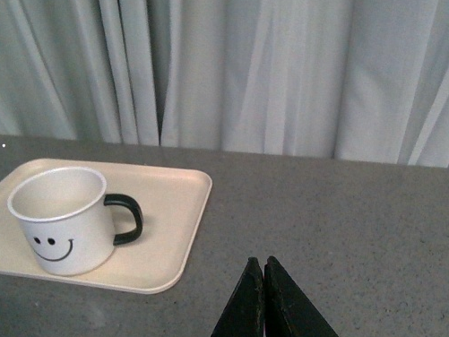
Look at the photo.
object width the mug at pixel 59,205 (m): 0.10
